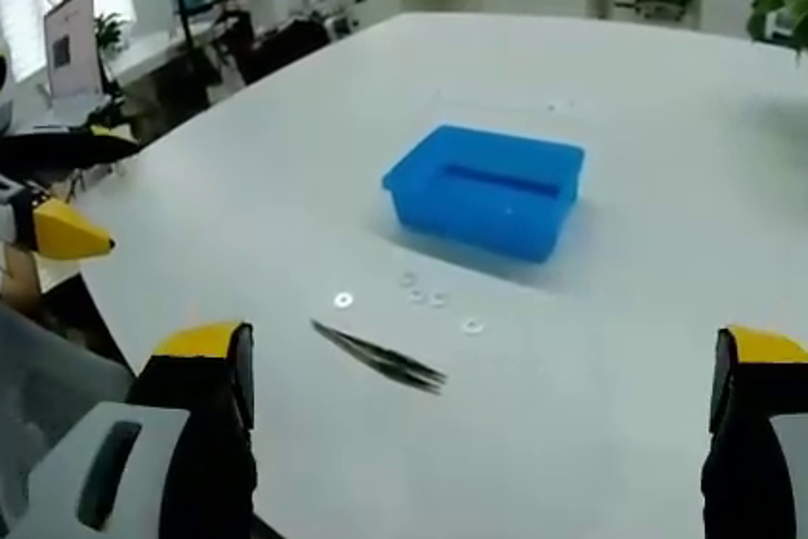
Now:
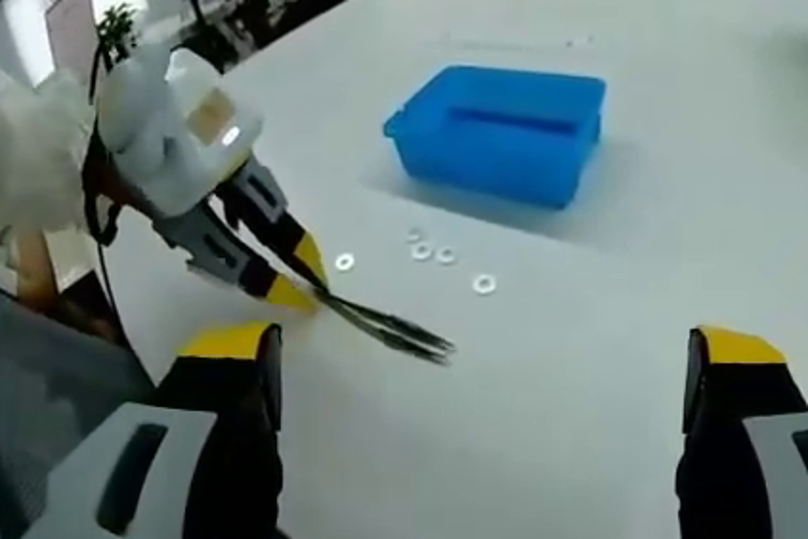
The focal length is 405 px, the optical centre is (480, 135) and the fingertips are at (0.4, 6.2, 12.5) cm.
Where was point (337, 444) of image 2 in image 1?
[337, 460]
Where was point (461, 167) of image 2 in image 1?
[451, 220]
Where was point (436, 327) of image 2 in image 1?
[429, 361]
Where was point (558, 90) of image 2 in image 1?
[542, 155]
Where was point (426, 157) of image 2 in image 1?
[420, 210]
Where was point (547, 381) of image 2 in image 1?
[529, 409]
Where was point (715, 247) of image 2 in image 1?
[680, 297]
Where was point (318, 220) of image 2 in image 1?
[315, 260]
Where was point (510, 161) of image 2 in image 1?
[500, 219]
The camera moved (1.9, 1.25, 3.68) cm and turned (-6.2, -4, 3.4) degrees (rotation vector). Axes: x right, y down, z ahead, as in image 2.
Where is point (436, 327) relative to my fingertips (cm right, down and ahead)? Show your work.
Same point in image 1: (429, 361)
Lens distortion: large, but it has little effect on this depth
Without the rotation = (429, 361) rotated by (6.2, 4, -3.4) degrees = (471, 307)
Shift in x = 471 − 436 = 35 px
Pixels from centre = 471 − 480 = -9 px
Depth = (focal length × move right − pixels from centre × move ahead) / shift = (405 × 1.9 − (-9) × 3.68) / 35 = (769.5 − (-33.12)) / 35 = 802.62 / 35 = 22.9 cm
Right of the camera ≈ -2.7 cm
Down from the camera ≈ 11.8 cm
From the fingertips = (right, down, depth) − fingertips = (-2.7, 11.8, 22.9) − (0.4, 6.2, 12.5) = (-3.1, 5.6, 10.4) cm
Between the fingers? no
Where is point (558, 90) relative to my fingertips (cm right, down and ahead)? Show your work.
Same point in image 1: (542, 155)
Lens distortion: too large to triangulate
Depth ≈ 36.4 cm
Right of the camera ≈ 7.2 cm
Down from the camera ≈ -4.1 cm
From the fingertips = (right, down, depth) − fingertips = (7.2, -4.1, 36.4) − (0.4, 6.2, 12.5) = (6.8, -10.3, 23.9) cm
Between the fingers? no
